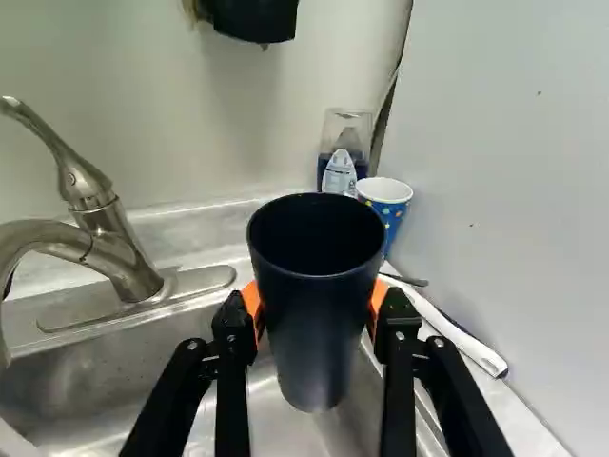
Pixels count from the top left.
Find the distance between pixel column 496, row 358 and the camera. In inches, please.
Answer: 10.5 in
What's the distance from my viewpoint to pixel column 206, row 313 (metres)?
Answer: 0.345 m
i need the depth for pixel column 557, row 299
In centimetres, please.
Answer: 21.2 cm
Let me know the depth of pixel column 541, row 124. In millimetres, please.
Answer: 200 mm
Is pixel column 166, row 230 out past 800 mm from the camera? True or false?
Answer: False
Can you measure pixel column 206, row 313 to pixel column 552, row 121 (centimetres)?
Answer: 45.7 cm
